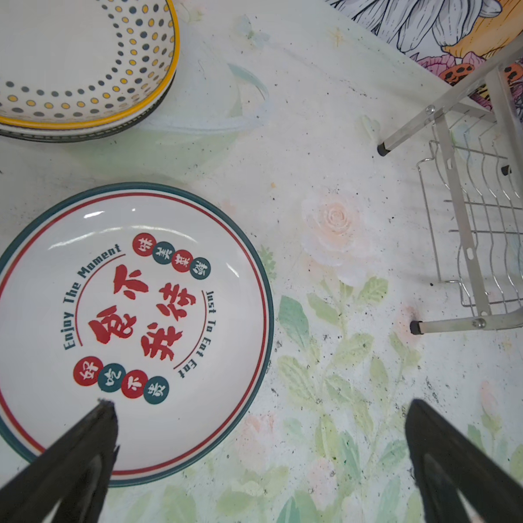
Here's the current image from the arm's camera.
**gripper right or left of the lettered plate at (124,309)?**
right

**Looking at this shot, is the yellow-rimmed dotted plate at (63,68) on the left side of the fingertips?**
yep

**For reaching the yellow-rimmed dotted plate at (63,68), does the lettered plate at (124,309) go up or down in the picture?**
up

